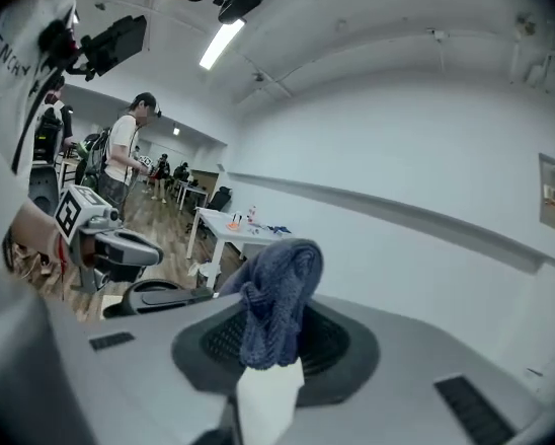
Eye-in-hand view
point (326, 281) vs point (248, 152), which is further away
Point (248, 152) is more distant.

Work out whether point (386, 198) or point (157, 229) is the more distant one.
point (157, 229)

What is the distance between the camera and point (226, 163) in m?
Around 3.64 m.

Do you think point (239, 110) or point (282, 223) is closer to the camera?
It looks like point (282, 223) is nearer.

